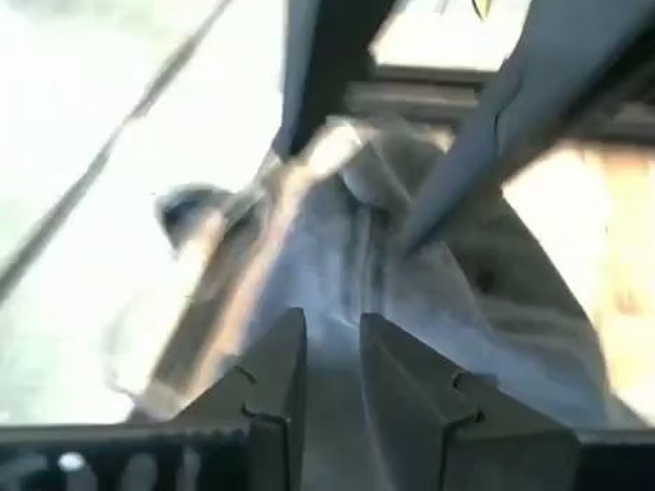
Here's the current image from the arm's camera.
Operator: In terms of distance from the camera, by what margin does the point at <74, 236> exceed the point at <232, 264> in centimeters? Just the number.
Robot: 116.1
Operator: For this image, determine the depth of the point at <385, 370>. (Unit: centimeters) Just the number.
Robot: 8.5
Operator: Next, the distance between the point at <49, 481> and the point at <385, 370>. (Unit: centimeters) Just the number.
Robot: 6.0
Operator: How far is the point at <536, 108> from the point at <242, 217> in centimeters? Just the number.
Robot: 26.3
